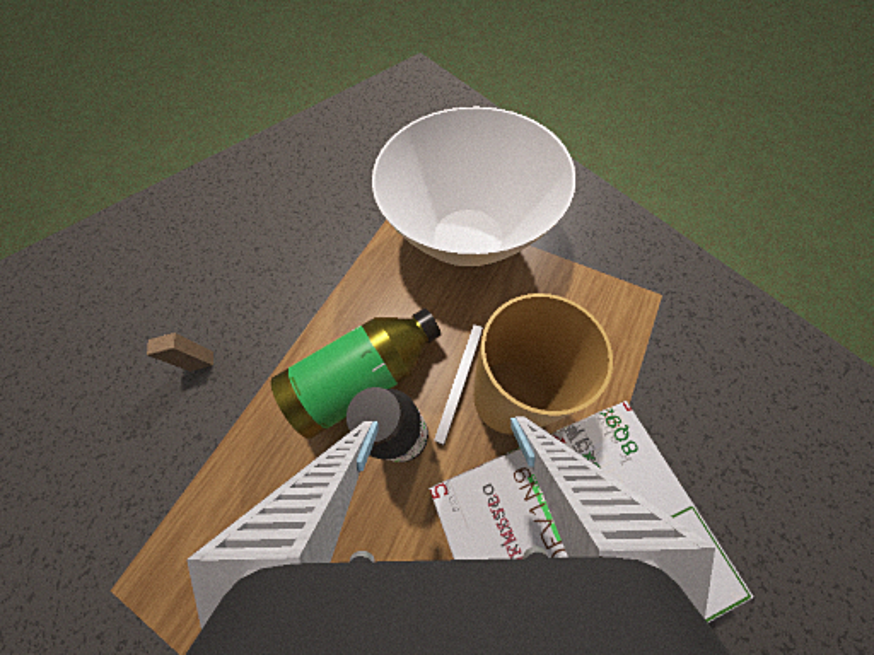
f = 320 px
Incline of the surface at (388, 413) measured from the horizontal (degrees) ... 1
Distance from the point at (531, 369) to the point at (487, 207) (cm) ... 19.6
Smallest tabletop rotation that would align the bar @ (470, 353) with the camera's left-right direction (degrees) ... 70
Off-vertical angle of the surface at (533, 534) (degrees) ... 90
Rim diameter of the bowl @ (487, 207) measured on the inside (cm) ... 17.4
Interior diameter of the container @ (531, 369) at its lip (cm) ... 6.7
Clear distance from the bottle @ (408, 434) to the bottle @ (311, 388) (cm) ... 1.2
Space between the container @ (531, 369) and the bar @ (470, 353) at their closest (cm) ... 0.9
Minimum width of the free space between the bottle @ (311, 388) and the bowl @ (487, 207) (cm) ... 4.6
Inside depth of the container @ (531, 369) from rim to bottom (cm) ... 12.2
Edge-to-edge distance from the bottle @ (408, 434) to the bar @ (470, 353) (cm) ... 0.6
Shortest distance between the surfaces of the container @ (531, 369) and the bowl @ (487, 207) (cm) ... 6.0
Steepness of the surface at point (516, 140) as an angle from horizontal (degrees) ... 66
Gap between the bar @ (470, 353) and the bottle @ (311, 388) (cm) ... 2.7
